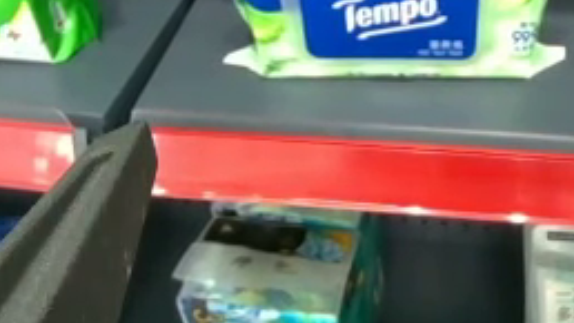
How far from the camera would you say point (x=399, y=266) is? Give it in cm. Answer in a sentence.
=> By my estimate, point (x=399, y=266) is 79.4cm from the camera.
How distant is point (x=437, y=14) from point (x=294, y=239)? Give it in cm. Answer in a sentence.
=> As the crow flies, point (x=294, y=239) to point (x=437, y=14) is 28.5cm.
Taking 90cm as the threshold, is point (x=239, y=25) beyond it from the camera? (yes/no)
=> no
closer to camera: point (x=119, y=47) or point (x=368, y=301)? Answer in a sentence.
=> In this photo, of point (x=119, y=47) and point (x=368, y=301), the one closer to the camera is point (x=119, y=47).
